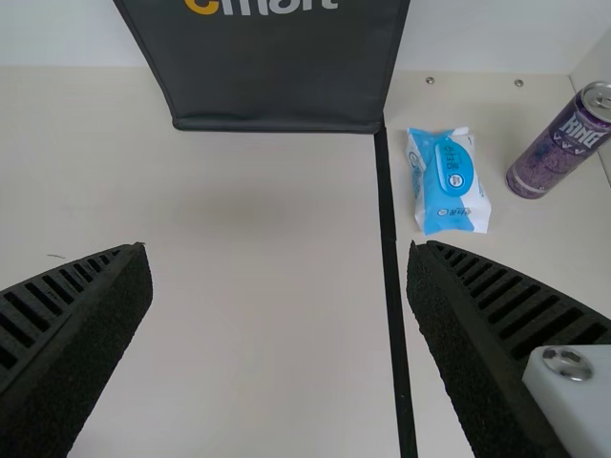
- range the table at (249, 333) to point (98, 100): 16.5 inches
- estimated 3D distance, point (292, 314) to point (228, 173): 8.2 inches
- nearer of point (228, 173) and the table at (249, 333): the table at (249, 333)
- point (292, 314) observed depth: 16.9 inches
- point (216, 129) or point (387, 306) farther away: point (216, 129)
